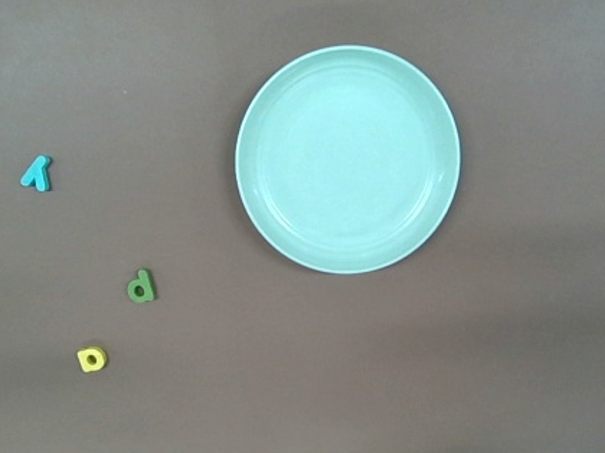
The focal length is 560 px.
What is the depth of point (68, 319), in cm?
56.8
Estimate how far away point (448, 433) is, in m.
0.606
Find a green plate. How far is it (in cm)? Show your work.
Pixel: (346, 158)
Edges: (347, 45), (347, 273)
Size in the image = 273 - 45 = 228 px
Physical size ≈ 20.1 cm
Depth = focal length × physical size / size in the image = 560 × 20.1 / 228 = 49.4 cm
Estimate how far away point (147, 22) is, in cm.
48.3
